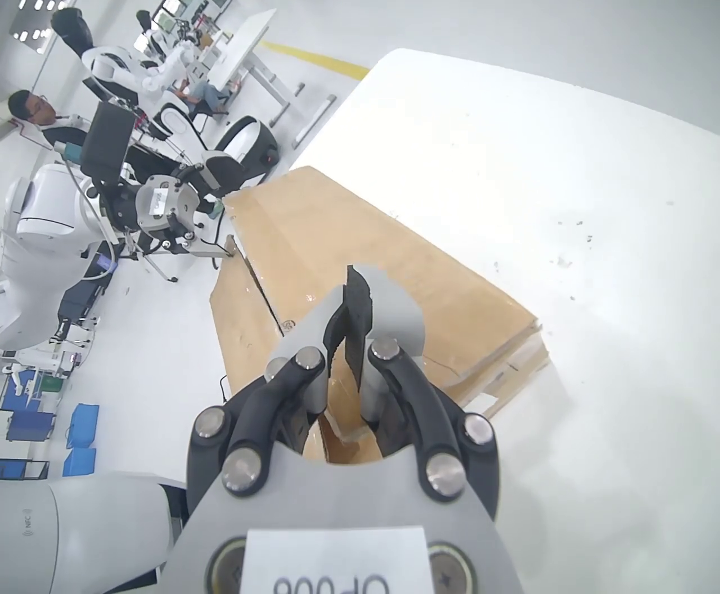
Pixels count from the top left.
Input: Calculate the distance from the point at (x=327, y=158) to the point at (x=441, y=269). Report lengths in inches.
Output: 22.1 in
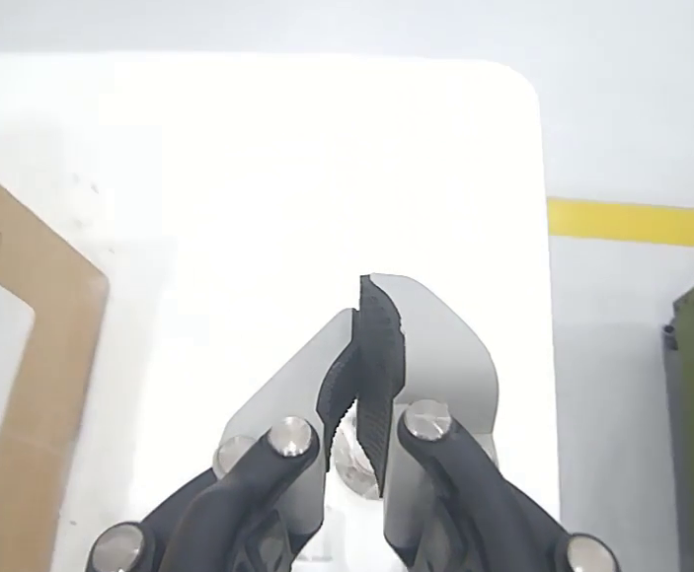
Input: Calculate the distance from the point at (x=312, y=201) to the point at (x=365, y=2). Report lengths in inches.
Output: 52.2 in
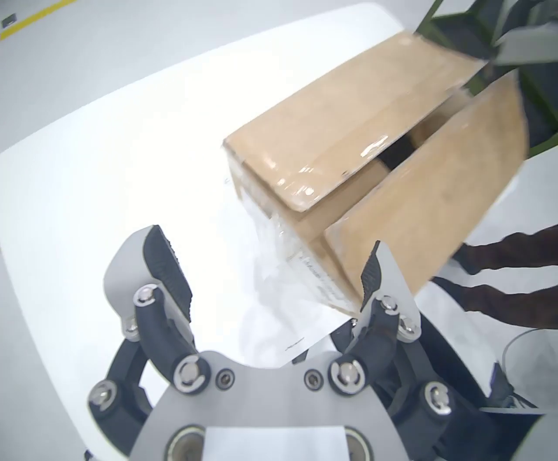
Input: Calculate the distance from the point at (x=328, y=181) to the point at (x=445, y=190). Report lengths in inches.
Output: 5.1 in
